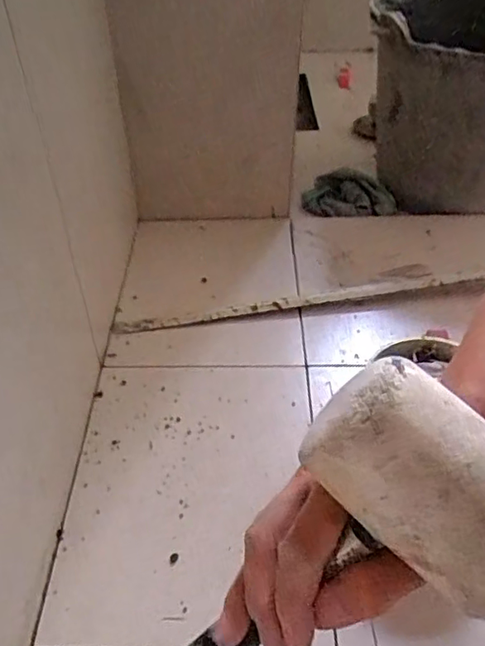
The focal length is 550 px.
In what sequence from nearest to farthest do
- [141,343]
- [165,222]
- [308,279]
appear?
[141,343] → [308,279] → [165,222]

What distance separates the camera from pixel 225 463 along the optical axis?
517mm

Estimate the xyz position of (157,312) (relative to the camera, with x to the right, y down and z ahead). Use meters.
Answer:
(-0.105, -0.012, 0.665)

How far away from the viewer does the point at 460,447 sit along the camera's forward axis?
8.57 inches

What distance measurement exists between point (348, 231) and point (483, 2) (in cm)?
40.2

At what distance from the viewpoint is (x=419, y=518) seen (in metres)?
0.217

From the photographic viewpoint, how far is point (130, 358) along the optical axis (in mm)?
617

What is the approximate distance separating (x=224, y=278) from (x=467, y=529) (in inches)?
21.14

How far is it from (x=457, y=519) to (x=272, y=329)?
0.442 m

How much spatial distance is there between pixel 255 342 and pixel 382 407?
1.360 feet

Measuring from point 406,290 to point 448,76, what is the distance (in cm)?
25.8

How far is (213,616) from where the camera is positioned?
1.359 feet

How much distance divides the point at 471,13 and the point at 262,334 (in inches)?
23.75

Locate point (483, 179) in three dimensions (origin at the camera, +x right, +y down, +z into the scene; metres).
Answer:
(0.325, -0.194, 0.771)

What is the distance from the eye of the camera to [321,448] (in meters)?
0.226

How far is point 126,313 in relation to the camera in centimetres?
67.0

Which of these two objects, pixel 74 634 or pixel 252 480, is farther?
pixel 252 480

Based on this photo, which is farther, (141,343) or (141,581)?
(141,343)

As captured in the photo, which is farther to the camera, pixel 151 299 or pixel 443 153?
pixel 443 153

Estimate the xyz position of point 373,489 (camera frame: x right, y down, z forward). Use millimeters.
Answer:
(52, 66, 220)

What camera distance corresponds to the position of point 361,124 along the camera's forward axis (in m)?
1.064

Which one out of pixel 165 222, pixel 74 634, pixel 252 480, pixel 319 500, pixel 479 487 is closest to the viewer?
pixel 479 487

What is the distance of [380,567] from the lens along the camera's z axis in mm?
261
